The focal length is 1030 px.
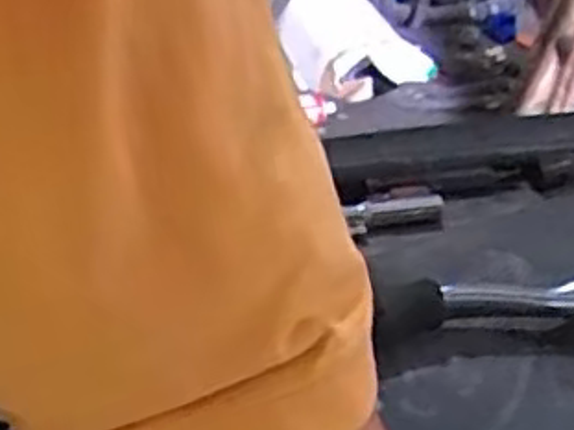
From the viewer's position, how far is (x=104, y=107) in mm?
196

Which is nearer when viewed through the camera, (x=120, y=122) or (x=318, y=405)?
(x=120, y=122)

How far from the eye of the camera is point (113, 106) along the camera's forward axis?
198mm

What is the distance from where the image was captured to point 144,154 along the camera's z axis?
204 mm

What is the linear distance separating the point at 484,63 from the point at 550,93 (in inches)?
18.17

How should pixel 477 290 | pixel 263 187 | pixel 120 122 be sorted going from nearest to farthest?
pixel 120 122
pixel 263 187
pixel 477 290

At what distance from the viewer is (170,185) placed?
0.21m

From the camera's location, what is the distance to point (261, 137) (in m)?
0.22

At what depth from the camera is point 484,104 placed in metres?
2.38

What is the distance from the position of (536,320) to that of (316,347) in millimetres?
150

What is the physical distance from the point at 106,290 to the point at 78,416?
0.109ft

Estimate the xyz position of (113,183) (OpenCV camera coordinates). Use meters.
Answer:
(-0.034, -0.006, 0.202)

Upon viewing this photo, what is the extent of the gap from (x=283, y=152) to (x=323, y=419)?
5.9 cm

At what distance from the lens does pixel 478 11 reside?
8.115ft

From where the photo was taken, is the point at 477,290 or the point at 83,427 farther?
the point at 477,290

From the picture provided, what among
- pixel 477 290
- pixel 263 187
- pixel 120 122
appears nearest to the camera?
pixel 120 122

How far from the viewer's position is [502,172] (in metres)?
0.49

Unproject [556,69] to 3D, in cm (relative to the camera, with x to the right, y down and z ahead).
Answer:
(51.8, -28.1, 197.6)

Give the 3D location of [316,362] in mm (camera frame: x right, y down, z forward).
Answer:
(6, 32, 224)

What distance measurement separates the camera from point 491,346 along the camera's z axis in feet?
1.15

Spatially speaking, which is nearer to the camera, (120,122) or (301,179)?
(120,122)

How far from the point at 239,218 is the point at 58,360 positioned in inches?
1.88

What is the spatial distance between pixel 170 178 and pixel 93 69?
1.12 inches
